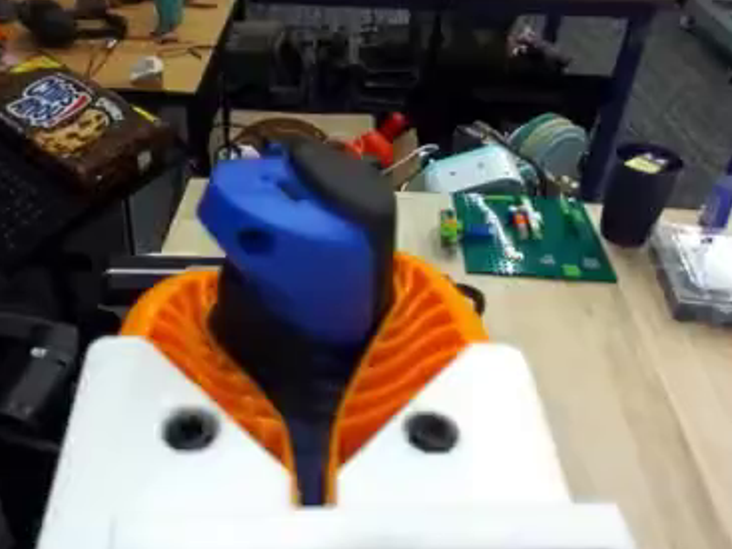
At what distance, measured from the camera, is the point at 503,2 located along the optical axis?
210.8cm

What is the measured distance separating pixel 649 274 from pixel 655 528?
331 millimetres

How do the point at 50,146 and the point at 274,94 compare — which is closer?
the point at 50,146

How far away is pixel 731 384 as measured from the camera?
704mm

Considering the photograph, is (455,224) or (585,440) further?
(455,224)

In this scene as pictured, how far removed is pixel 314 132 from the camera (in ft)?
3.865

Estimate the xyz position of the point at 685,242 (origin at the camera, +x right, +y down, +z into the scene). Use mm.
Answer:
(345, -36, 836)

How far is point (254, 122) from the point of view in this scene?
3.924ft

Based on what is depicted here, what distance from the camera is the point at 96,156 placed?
0.840m

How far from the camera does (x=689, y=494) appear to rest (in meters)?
0.604

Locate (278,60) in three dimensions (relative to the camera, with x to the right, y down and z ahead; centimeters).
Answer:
(-32.9, -80.0, 267.6)

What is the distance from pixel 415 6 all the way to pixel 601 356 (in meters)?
1.644

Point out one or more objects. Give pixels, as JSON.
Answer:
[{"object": "barrel", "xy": [292, 258]}]

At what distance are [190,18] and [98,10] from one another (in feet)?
0.701

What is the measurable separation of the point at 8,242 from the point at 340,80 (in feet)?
6.875

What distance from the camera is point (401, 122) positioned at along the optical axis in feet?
3.858

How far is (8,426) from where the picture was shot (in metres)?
0.354

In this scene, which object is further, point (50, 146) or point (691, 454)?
point (50, 146)
